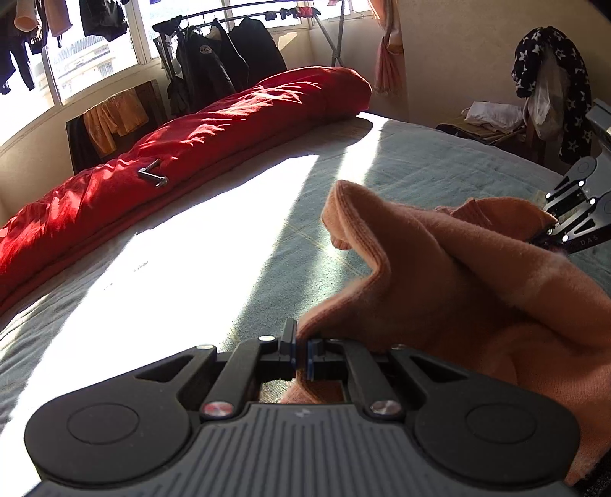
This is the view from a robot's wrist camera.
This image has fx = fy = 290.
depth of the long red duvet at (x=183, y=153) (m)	0.639
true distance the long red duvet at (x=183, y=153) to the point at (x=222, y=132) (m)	0.114
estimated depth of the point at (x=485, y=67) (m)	1.071
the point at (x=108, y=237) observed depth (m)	0.568
